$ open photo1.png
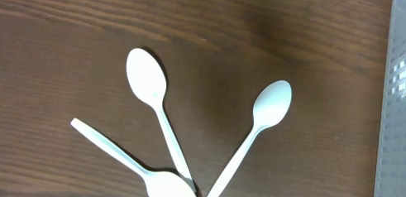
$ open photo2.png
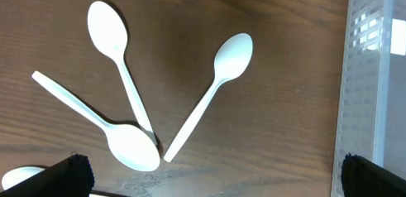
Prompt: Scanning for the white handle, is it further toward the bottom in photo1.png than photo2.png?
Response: yes

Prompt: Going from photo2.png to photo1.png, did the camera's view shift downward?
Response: no

